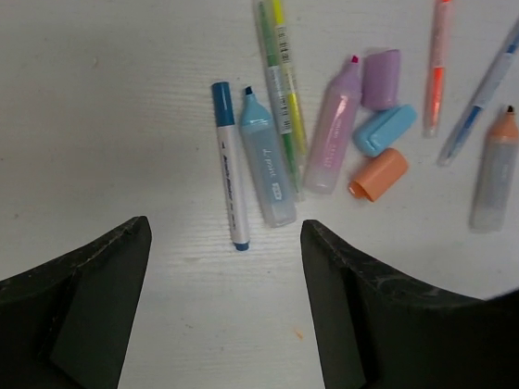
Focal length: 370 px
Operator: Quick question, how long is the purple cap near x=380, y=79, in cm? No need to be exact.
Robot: Around 4 centimetres, longest side.
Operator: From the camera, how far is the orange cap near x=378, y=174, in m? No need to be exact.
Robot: Approximately 0.27 metres.
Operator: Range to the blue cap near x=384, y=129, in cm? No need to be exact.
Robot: Roughly 27 centimetres.
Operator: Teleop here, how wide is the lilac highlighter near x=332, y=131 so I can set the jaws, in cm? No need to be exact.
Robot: roughly 3 centimetres
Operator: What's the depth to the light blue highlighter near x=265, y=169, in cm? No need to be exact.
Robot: Its depth is about 26 centimetres.
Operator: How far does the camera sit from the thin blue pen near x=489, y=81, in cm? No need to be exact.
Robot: Roughly 29 centimetres from the viewpoint.
